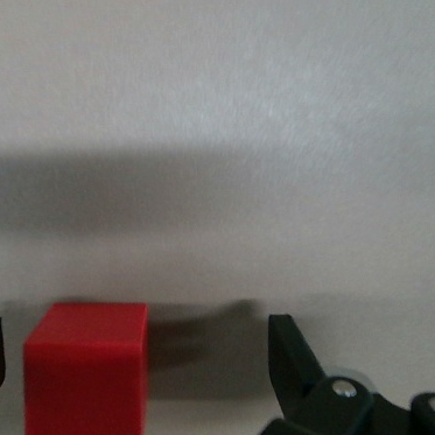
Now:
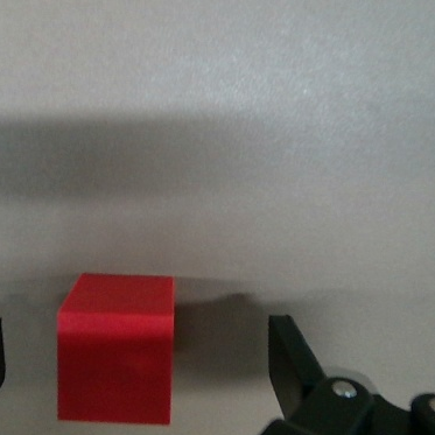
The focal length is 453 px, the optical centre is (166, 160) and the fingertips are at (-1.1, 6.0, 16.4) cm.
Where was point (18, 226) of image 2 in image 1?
[8, 257]
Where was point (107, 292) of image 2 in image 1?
[81, 317]
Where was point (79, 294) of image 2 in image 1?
[48, 322]
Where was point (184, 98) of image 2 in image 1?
[153, 125]
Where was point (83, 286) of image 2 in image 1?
[53, 314]
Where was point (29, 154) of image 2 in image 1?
[14, 189]
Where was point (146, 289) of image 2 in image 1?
[117, 316]
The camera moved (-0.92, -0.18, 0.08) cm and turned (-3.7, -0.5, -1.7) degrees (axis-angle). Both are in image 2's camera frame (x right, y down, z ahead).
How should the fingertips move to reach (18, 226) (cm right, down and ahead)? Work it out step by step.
Same point in image 1: (8, 257)
Lens distortion: small
Corrected for the turn = (8, 257) rotated by (3.7, 0.5, 1.7) degrees = (12, 222)
Disparity in x = 12 - 18 = -6 px, too small to triangulate
Estimated depth: about 16.1 cm
Right of the camera = (x - centre x) * depth / focal length = (18 - 166) * 16.1 / 453 = -5.3 cm
Down from the camera = (y - centre y) * depth / focal length = (226 - 160) * 16.1 / 453 = 2.3 cm
From the fingertips = (right, down, depth) - fingertips = (-5.3, 2.3, 16.1) - (-1.1, 6.0, 16.4) = (-4.2, -3.7, -0.3) cm
Is that point where the fingertips would close? no
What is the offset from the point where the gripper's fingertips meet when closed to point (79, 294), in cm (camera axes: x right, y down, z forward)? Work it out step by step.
Same point in image 1: (48, 322)
Lens distortion: small
Corrected for the turn = (48, 322) rotated by (3.7, 0.5, 1.7) degrees = (50, 286)
Disparity in x = 50 - 79 = -29 px
Pixels from centre = 50 - 166 = -116 px
Depth = (focal length * move right - pixels from centre * move ahead) / disparity = (453 * (-0.92) - (-116) * 0.08) / (-29) = (-416.76 - (-9.28)) / (-29) = -407.48 / (-29) = 14.1 cm
Right of the camera = (x - centre x) * depth / focal length = (79 - 166) * 14.1 / 453 = -2.7 cm
Down from the camera = (y - centre y) * depth / focal length = (294 - 160) * 14.1 / 453 = 4.2 cm
From the fingertips = (right, down, depth) - fingertips = (-2.7, 4.2, 14.1) - (-1.1, 6.0, 16.4) = (-1.6, -1.8, -2.3) cm
Is that point where the fingertips would close? no
